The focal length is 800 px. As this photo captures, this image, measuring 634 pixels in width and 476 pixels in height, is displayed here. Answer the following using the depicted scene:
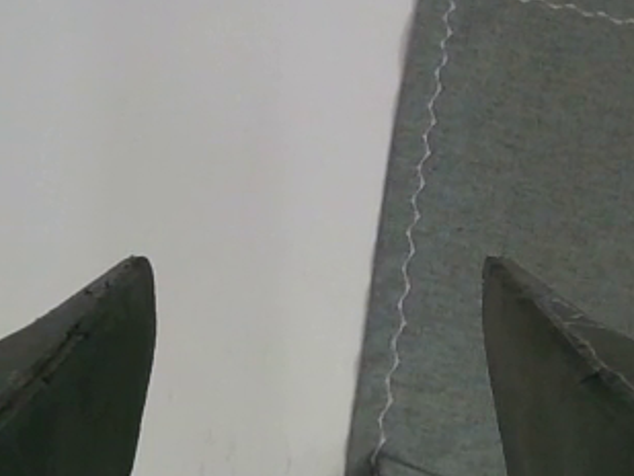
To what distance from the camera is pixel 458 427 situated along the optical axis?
48.3 centimetres

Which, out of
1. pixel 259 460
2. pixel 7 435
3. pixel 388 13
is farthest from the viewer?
pixel 388 13

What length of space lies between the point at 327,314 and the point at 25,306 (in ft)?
0.56

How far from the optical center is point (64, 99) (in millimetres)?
474

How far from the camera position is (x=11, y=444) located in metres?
0.08

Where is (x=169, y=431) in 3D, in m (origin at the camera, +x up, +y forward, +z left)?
(-0.108, 0.458, 0.083)

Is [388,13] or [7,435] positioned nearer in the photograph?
[7,435]

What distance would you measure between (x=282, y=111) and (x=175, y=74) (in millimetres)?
69

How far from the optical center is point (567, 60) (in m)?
0.53

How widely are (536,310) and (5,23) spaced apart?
0.45 metres

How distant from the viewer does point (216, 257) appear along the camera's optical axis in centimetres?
47.5

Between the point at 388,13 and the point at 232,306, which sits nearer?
the point at 232,306

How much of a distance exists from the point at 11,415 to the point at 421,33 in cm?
46.6

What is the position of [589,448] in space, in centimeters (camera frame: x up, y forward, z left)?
(-2.4, 9.2, -3.1)

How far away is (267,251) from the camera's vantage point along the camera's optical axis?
48.0 centimetres

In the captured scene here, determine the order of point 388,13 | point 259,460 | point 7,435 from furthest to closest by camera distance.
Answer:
point 388,13
point 259,460
point 7,435

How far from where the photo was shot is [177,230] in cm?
47.3

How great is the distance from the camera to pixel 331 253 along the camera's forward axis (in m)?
0.48

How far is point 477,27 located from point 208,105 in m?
0.18

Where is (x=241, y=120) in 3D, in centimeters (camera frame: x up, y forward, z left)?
(7.3, 48.8, 4.7)

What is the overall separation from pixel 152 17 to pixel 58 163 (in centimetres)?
10.7

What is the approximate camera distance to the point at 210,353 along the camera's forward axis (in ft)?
1.53
